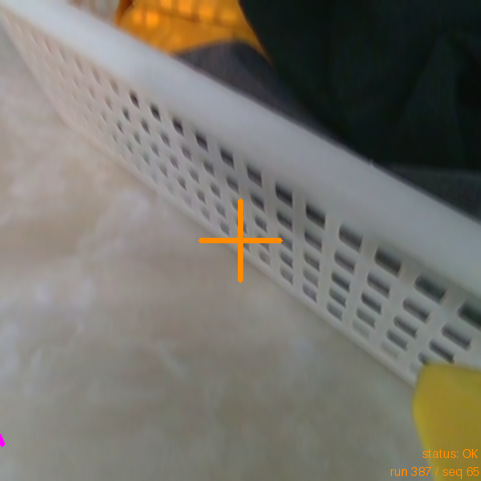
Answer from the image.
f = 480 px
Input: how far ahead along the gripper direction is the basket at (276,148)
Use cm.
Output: 2.9 cm
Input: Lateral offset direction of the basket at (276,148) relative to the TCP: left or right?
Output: Right
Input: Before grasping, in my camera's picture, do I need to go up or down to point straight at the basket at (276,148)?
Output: Up
